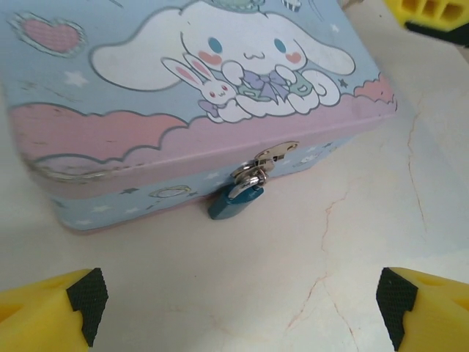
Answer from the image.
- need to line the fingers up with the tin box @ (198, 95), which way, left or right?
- Left
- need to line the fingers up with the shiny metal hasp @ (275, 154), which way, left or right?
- Right
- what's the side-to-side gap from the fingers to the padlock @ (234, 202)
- Left by 0.2 centimetres
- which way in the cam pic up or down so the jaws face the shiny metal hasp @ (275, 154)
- Up
